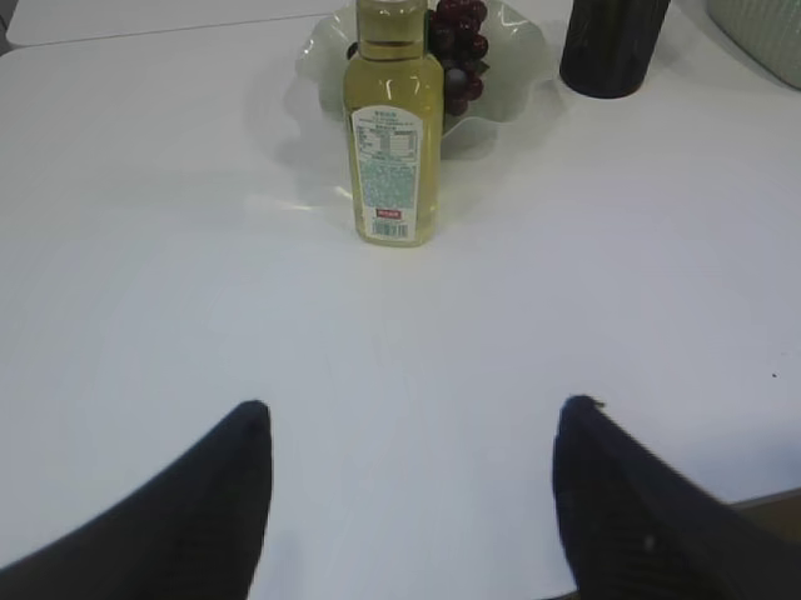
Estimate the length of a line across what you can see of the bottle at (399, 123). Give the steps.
Real size ≈ 6.2 cm
Endpoints: (346, 123), (443, 123)
Apparent size = 443 - 346 = 97 px
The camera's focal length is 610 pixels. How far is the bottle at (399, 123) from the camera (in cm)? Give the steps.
Distance = focal length * real size / apparent size = 610 * 6.2 / 97 = 39.0 cm
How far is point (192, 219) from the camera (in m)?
0.485
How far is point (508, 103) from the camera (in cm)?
53.1
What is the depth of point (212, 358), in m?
0.406
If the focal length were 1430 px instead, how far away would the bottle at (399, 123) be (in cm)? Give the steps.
Distance = focal length * real size / apparent size = 1430 * 6.2 / 97 = 91.4 cm
